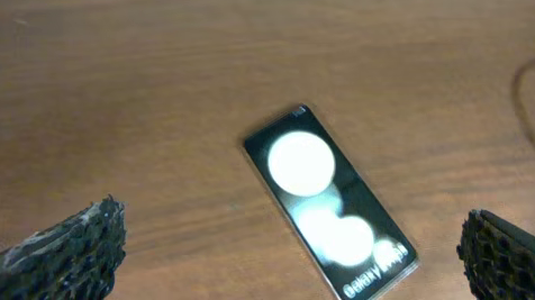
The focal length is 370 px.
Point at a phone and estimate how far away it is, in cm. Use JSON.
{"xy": [357, 244], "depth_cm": 29.4}
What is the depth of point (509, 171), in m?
0.329
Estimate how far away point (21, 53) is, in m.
0.371
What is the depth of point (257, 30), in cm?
39.4
